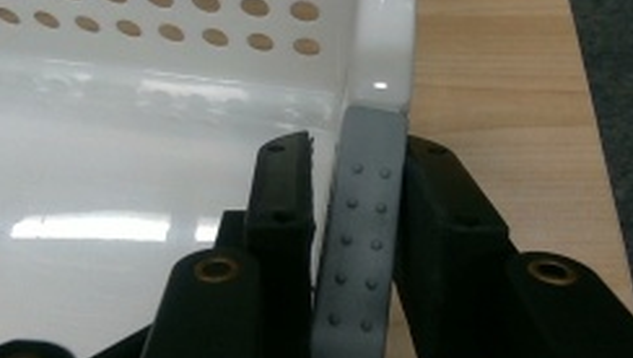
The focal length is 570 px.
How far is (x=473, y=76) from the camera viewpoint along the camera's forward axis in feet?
0.647

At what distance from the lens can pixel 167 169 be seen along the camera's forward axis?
7.56 inches

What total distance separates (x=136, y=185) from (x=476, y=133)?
0.115m

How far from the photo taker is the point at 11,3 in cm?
19.1

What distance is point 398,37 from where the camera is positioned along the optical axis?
0.341ft

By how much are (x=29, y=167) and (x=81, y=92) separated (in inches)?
1.32

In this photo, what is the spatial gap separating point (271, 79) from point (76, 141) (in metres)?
0.073

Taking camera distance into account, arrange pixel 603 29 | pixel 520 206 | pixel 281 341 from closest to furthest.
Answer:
pixel 281 341, pixel 520 206, pixel 603 29

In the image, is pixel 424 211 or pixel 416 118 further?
pixel 416 118

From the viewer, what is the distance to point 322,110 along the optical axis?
199 mm

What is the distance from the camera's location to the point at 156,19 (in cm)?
18.7

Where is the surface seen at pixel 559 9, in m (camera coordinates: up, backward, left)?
(0.063, -0.209, -0.089)

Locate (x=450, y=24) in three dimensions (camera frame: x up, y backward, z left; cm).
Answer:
(5.7, -20.7, -4.9)

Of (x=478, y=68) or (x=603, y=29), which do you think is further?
(x=603, y=29)

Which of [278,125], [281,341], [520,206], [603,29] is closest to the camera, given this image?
[281,341]

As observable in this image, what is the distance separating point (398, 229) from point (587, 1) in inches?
41.70

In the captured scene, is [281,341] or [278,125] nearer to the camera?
[281,341]

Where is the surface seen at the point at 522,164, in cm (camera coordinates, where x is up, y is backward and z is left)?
(0.5, -18.2, -6.5)

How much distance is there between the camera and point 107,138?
0.198 meters

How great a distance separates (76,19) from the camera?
0.192 m

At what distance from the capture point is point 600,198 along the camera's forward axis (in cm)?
17.6

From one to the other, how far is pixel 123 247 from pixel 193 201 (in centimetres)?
2.7

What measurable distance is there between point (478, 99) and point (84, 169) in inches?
5.43
